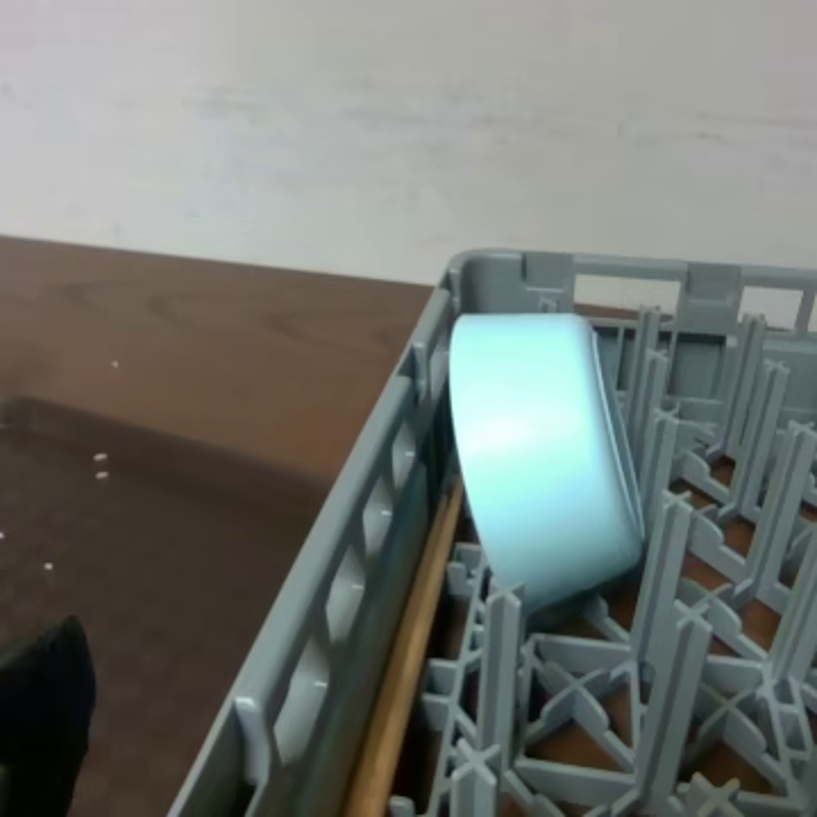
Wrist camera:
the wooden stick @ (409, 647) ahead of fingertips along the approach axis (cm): 14.1
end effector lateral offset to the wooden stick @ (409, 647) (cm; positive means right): -2.2
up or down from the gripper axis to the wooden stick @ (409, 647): down
